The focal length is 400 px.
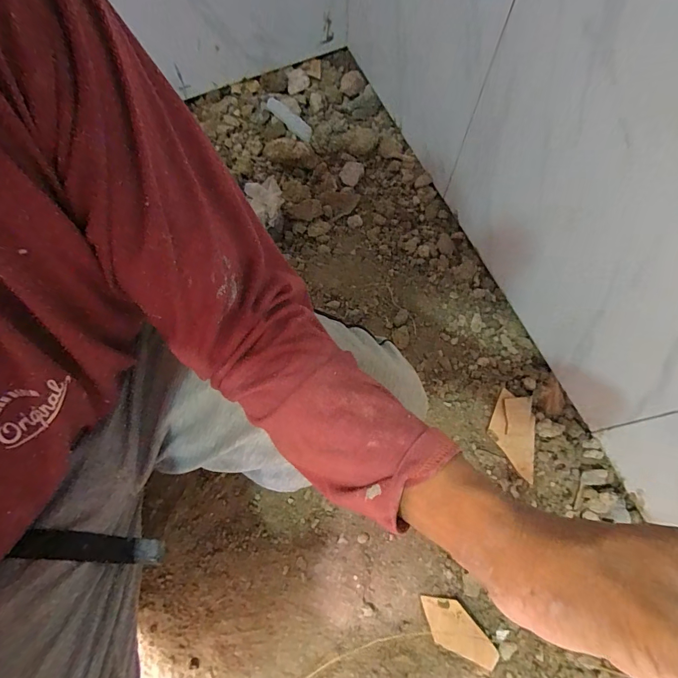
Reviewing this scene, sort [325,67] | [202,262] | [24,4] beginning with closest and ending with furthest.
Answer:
1. [24,4]
2. [202,262]
3. [325,67]

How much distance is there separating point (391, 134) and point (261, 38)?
387 millimetres

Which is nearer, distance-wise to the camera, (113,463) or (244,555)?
(113,463)

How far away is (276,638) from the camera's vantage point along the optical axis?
538mm

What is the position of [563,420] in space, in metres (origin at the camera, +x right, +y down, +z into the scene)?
(0.372, 0.136, 0.656)

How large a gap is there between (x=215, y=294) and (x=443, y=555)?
0.533m

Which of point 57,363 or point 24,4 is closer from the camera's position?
point 24,4

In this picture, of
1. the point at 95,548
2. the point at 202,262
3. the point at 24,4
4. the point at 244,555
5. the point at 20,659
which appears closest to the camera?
the point at 24,4

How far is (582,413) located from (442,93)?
32.15 inches

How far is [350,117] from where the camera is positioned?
91.4 centimetres

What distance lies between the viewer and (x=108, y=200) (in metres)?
0.192

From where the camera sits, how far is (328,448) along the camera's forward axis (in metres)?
0.255

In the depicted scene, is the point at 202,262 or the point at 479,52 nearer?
the point at 202,262

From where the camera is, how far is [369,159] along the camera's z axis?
2.823 ft

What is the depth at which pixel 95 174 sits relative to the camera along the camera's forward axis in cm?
18.3

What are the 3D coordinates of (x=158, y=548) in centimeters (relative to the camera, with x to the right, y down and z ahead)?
(-18.2, 21.1, 39.9)

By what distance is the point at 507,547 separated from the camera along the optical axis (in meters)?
0.195

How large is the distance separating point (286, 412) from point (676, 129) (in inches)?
17.68

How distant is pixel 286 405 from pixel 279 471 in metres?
0.152

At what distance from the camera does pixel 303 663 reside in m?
0.534

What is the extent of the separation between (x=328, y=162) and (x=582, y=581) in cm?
85.0

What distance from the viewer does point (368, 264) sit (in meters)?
0.758

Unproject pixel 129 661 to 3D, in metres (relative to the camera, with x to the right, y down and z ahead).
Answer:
(-0.178, 0.275, 0.337)
